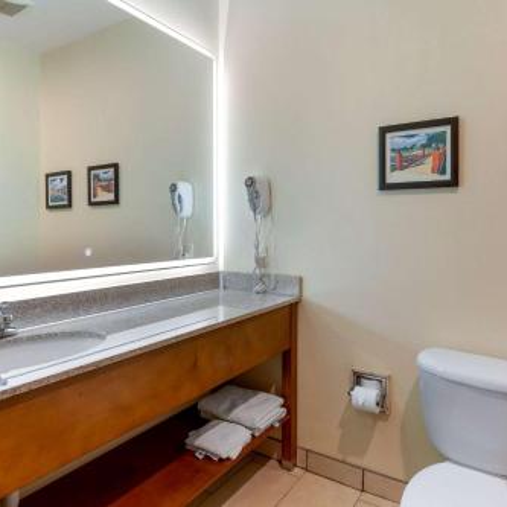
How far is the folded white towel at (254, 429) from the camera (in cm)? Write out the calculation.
Endpoints: (209, 419), (285, 407)
Real size ~ 33.4 cm
Size in the image = sqrt((285 - 209)**2 + (419 - 407)**2) = 77 px
Focal length ~ 400 px
Depth = focal length * real size / size in the image = 400 * 33.4 / 77 = 173.5 cm
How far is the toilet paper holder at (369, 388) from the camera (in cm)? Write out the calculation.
Endpoints: (369, 371), (369, 413)
Real size ~ 17.3 cm
Size in the image = 413 - 371 = 42 px
Depth = focal length * real size / size in the image = 400 * 17.3 / 42 = 164.8 cm
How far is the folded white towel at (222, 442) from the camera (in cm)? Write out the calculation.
Endpoints: (188, 434), (246, 445)
Real size ~ 23.4 cm
Size in the image = sqrt((246 - 188)**2 + (445 - 434)**2) = 59 px
Depth = focal length * real size / size in the image = 400 * 23.4 / 59 = 158.6 cm
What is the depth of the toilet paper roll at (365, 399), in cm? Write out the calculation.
Endpoints: (350, 399), (380, 399)
Real size ~ 12.1 cm
Size in the image = 380 - 350 = 30 px
Depth = focal length * real size / size in the image = 400 * 12.1 / 30 = 161.3 cm
